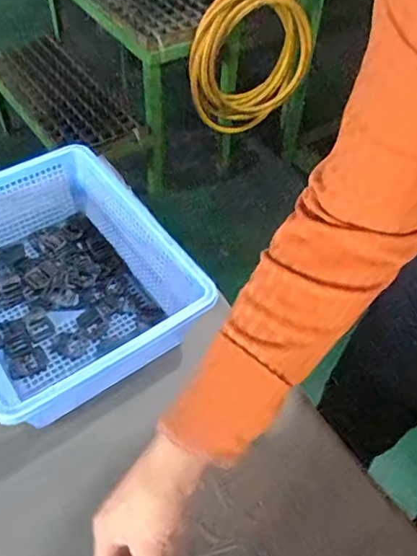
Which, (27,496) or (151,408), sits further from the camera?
(151,408)

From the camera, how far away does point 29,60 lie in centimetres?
163.9

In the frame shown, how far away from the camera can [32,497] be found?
500mm

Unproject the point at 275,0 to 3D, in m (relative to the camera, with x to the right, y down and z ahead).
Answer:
(0.176, -0.732, 1.354)

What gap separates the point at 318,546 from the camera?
491mm

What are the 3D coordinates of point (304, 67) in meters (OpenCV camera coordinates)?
(0.288, -0.633, 1.548)

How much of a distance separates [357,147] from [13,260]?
50.8 centimetres

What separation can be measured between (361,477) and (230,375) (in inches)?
9.97

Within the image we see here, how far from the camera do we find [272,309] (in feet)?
1.195

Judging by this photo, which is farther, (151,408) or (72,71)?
(72,71)

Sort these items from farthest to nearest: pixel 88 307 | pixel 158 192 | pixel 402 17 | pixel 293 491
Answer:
pixel 158 192, pixel 88 307, pixel 293 491, pixel 402 17

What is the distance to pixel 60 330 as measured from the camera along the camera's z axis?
61.3 centimetres

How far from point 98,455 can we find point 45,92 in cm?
145.8

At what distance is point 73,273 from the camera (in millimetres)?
654

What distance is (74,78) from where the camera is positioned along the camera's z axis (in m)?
1.730

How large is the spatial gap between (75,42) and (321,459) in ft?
5.335

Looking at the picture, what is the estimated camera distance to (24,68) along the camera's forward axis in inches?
64.08

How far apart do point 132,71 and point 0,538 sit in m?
1.644

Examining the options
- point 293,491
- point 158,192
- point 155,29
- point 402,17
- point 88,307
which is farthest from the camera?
point 158,192

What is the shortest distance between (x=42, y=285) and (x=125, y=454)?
23.4cm

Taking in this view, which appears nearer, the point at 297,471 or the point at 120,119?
the point at 297,471

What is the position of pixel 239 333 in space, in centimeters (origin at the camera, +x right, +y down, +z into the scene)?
(2.2, 3.9, 37.0)

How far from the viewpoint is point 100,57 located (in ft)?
5.795
